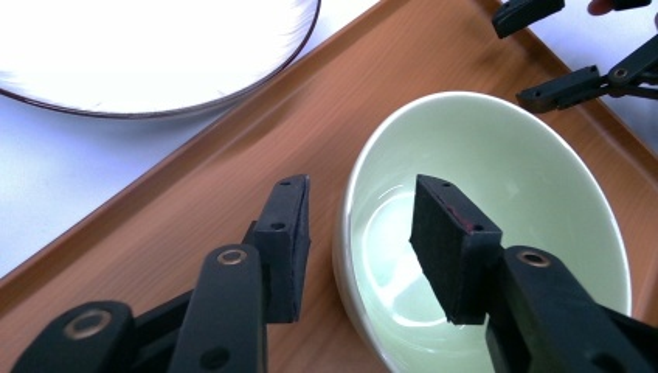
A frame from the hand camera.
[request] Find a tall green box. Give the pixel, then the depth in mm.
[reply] I can't tell, because I don't see any tall green box.
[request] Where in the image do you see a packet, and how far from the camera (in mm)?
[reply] No packet in view, so I can't say.
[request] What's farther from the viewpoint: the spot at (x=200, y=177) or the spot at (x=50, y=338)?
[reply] the spot at (x=200, y=177)
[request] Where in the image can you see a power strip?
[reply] I can't find the power strip in this picture.
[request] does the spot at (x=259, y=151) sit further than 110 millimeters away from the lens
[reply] yes
